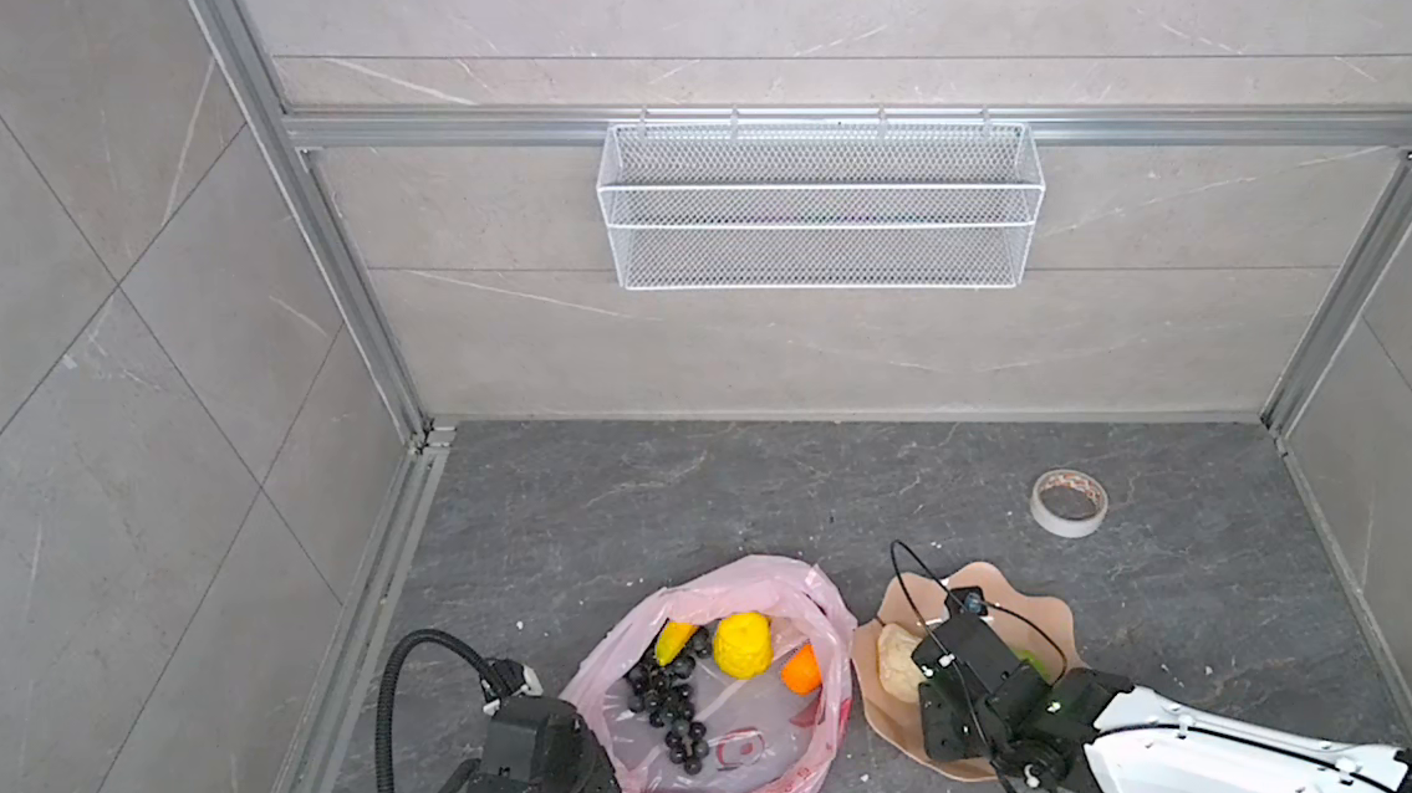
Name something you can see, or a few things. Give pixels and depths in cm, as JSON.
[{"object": "pink plastic bag", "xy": [771, 752], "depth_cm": 93.0}, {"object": "yellow lemon", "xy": [743, 644], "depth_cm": 95.0}, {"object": "yellow green banana", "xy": [673, 638], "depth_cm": 90.5}, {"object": "orange tangerine", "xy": [801, 673], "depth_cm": 93.8}, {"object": "dark purple grape bunch", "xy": [663, 692], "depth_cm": 93.7}, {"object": "white wire mesh basket", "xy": [681, 223], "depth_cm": 89.4}]
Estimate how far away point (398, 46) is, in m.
0.88
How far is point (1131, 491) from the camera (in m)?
1.16
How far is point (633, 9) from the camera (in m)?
0.85
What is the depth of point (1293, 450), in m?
1.27
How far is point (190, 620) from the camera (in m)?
0.83
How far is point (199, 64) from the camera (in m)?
0.85
